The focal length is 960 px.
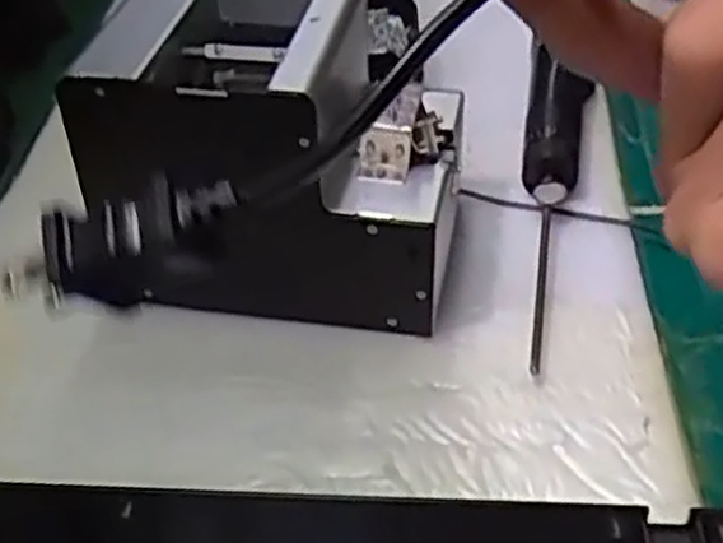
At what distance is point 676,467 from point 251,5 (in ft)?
1.04

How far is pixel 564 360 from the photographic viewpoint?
480 millimetres

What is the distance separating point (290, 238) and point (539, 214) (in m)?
0.18

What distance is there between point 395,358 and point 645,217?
195 millimetres

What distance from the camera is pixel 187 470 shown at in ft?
1.43

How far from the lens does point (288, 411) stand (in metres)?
0.47

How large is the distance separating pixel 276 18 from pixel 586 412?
266 millimetres

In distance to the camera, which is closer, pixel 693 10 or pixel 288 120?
pixel 693 10

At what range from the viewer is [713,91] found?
0.18 metres

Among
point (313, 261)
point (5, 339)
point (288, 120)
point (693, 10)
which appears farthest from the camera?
point (5, 339)

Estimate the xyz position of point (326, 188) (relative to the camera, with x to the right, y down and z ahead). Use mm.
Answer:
(-17, -40, 461)

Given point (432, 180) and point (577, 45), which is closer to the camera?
point (577, 45)

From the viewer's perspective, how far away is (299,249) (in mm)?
464

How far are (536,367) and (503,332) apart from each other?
3.3 centimetres

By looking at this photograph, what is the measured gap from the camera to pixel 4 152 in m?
0.65

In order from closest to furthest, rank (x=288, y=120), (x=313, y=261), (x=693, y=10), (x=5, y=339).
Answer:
1. (x=693, y=10)
2. (x=288, y=120)
3. (x=313, y=261)
4. (x=5, y=339)

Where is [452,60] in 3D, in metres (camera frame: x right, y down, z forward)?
(0.069, -0.160, 0.735)

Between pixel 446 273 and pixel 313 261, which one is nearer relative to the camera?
pixel 313 261

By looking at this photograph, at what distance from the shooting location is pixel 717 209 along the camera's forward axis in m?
0.19

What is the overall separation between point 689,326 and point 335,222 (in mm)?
197

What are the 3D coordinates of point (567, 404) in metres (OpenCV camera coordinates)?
(0.098, 0.063, 0.463)

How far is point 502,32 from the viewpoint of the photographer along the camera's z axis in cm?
74.1

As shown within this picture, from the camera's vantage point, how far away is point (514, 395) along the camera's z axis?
466 millimetres
